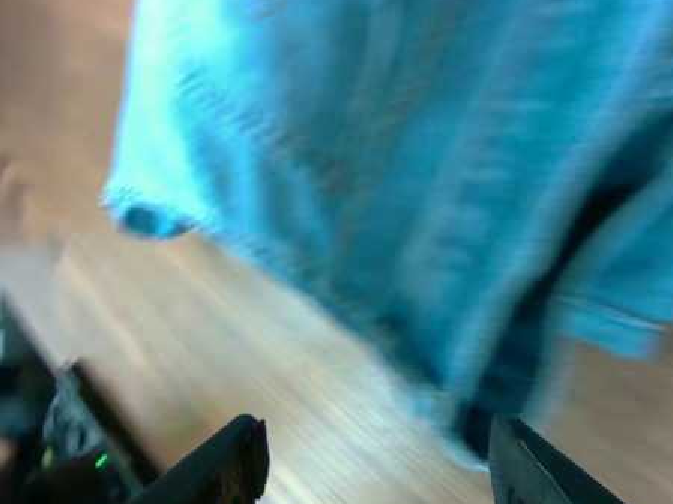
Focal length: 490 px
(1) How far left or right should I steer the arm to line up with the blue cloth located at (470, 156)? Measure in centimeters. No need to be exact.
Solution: 4 cm to the right
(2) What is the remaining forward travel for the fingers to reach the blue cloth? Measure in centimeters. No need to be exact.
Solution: 13 cm
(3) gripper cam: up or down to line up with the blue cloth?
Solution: up
